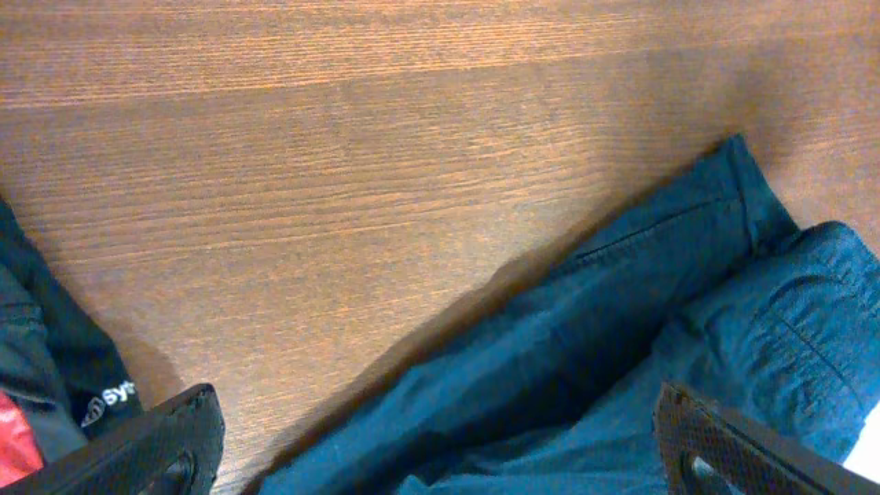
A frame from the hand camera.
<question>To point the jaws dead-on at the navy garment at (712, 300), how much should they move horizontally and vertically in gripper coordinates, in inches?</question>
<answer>8.3 right; 4.5 down</answer>
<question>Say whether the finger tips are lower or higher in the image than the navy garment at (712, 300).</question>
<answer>lower</answer>
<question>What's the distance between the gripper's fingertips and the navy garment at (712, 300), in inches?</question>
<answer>12.8</answer>
